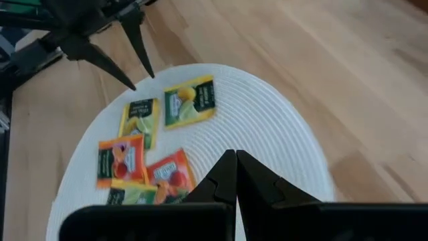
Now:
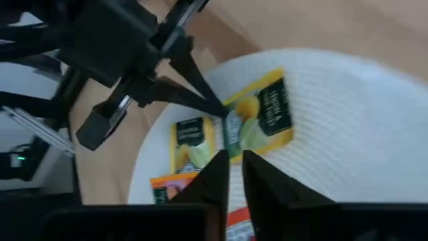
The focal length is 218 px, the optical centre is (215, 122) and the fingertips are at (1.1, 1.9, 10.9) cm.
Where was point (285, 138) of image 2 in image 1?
[209, 114]
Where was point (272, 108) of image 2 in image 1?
[203, 96]
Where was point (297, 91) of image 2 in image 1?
[220, 88]
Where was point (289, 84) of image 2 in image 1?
[216, 84]
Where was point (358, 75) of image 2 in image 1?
[253, 84]
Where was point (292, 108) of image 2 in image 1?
[217, 97]
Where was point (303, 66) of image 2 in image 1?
[225, 75]
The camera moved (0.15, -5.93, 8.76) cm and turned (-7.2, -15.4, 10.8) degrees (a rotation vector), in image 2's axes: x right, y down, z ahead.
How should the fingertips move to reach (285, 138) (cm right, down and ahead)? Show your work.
Same point in image 1: (209, 114)
Lens distortion: small
Corrected for the turn = (209, 114) rotated by (7.2, 15.4, -10.8) degrees = (265, 81)
Disparity in y = 81 − 138 = -57 px
Pixels from centre = 81 − 122 = -41 px
Depth = (focal length × move down − pixels from centre × move ahead) ÷ disparity = (218 × (-5.93) − (-41) × 8.76) ÷ (-57) = (-1292.74 − (-359.16)) ÷ (-57) = -933.58 ÷ (-57) = 16.4 cm
Right of the camera = (x − centre x) × depth ÷ focal length = (285 − 215) × 16.4 ÷ 218 = 5.3 cm
Down from the camera = (y − centre y) × depth ÷ focal length = (138 − 122) × 16.4 ÷ 218 = 1.2 cm
From the fingertips = (right, down, depth) − fingertips = (5.3, 1.2, 16.4) − (1.1, 1.9, 10.9) = (4.2, -0.7, 5.5) cm
Between the fingers? no
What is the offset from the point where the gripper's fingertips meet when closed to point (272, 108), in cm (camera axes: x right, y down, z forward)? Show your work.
Same point in image 1: (203, 96)
Lens distortion: small
Corrected for the turn = (203, 96) rotated by (7.2, 15.4, -10.8) degrees = (255, 64)
Disparity in y = 64 − 108 = -44 px
Pixels from centre = 64 − 122 = -58 px
Depth = (focal length × move down − pixels from centre × move ahead) ÷ disparity = (218 × (-5.93) − (-58) × 8.76) ÷ (-44) = (-1292.74 − (-508.08)) ÷ (-44) = -784.66 ÷ (-44) = 17.8 cm
Right of the camera = (x − centre x) × depth ÷ focal length = (272 − 215) × 17.8 ÷ 218 = 4.7 cm
Down from the camera = (y − centre y) × depth ÷ focal length = (108 − 122) × 17.8 ÷ 218 = -1.1 cm
From the fingertips = (right, down, depth) − fingertips = (4.7, -1.1, 17.8) − (1.1, 1.9, 10.9) = (3.6, -3.0, 6.9) cm
Between the fingers? no
